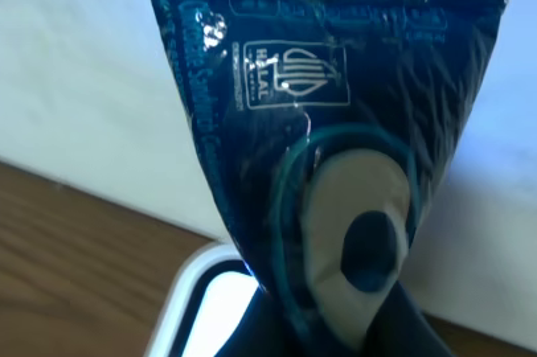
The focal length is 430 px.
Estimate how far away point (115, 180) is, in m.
0.260
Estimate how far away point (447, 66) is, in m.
0.069
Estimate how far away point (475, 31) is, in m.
0.071
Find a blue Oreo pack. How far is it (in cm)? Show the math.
Location: (328, 28)
Edges: (167, 52), (444, 168)
Span in the image = √((444 - 167)² + (168 - 52)²) = 300 px
True span ≈ 4.6 cm
Depth = focal length · true span / span in the image = 430 · 4.6 / 300 = 6.6 cm
